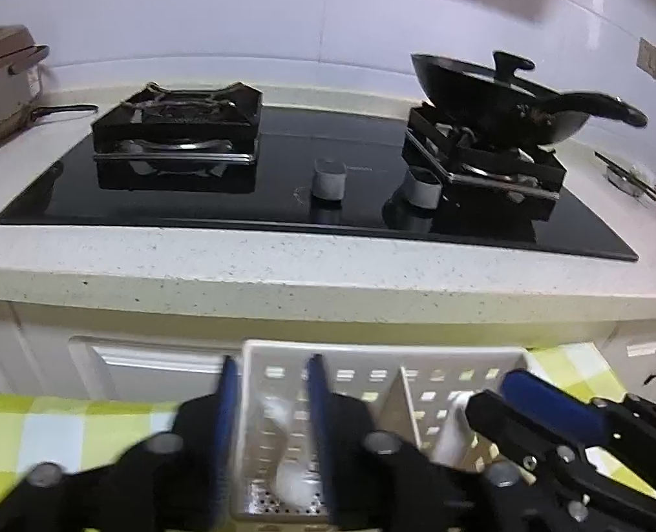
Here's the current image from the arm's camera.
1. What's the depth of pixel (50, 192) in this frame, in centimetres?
~36 centimetres
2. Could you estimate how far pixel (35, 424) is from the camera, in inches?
~10 inches
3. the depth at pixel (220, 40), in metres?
~0.69 metres
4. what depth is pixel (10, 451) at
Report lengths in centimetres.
~22 centimetres
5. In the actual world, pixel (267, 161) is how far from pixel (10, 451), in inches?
~17 inches
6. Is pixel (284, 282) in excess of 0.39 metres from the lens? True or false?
False
